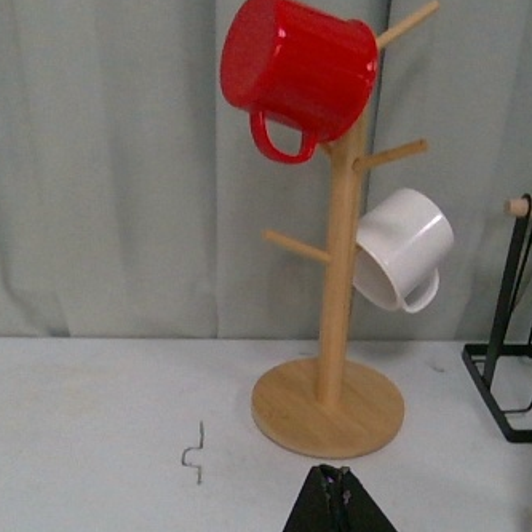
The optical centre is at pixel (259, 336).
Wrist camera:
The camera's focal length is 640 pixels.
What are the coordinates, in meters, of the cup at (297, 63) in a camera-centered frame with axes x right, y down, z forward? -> [0.020, -0.148, 0.344]
